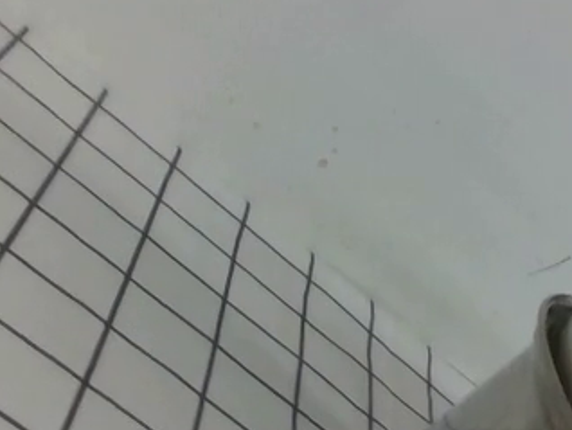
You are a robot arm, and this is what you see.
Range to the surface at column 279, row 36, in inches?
21 in from the camera.

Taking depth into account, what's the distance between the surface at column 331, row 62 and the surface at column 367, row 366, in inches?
Roughly 6 in in a straight line.

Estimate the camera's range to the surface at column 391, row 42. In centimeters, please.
It's roughly 55 cm from the lens.

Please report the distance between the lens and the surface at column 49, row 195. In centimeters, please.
About 44 cm.

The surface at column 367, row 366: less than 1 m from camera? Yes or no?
yes

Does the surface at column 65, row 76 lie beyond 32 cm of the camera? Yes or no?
yes

